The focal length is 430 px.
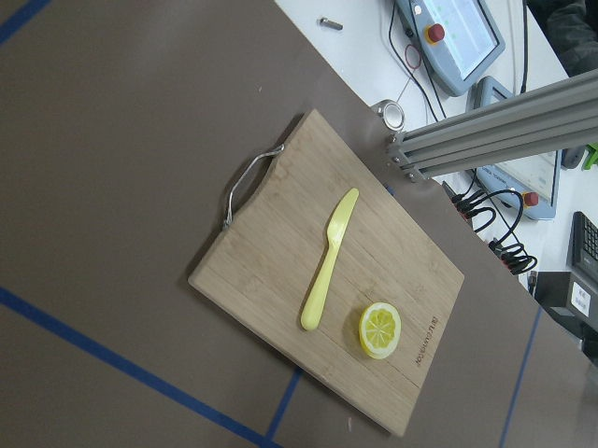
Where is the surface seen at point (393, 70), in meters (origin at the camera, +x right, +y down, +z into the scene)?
(0.164, -0.271, 0.754)

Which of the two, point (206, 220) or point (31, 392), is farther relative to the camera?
point (206, 220)

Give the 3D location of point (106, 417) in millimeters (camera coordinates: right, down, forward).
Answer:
(-162, 161, 365)

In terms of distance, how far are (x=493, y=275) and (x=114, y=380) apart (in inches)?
22.39

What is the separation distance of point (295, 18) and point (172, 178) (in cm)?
36.9

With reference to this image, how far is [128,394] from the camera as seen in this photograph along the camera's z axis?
376mm

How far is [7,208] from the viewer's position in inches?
13.32

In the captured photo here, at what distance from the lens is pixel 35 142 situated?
1.157 feet

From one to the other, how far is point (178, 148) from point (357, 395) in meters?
0.333

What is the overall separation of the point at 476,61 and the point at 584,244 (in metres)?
0.542

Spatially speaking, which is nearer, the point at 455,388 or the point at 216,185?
the point at 216,185

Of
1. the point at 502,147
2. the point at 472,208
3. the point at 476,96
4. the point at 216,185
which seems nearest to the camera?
the point at 216,185

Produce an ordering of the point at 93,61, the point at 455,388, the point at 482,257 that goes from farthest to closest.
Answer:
1. the point at 482,257
2. the point at 455,388
3. the point at 93,61

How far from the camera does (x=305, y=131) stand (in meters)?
0.486

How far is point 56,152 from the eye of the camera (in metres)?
0.361

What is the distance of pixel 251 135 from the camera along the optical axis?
0.466 metres

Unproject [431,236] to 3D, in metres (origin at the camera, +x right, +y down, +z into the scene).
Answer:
(0.185, 0.014, 0.610)

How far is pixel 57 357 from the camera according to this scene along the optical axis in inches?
13.73

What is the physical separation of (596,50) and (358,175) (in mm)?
1120

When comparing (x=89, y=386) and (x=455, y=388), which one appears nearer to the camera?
(x=89, y=386)

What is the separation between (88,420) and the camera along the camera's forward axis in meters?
0.357

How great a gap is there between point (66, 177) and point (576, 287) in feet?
3.203

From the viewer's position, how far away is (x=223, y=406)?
423 millimetres
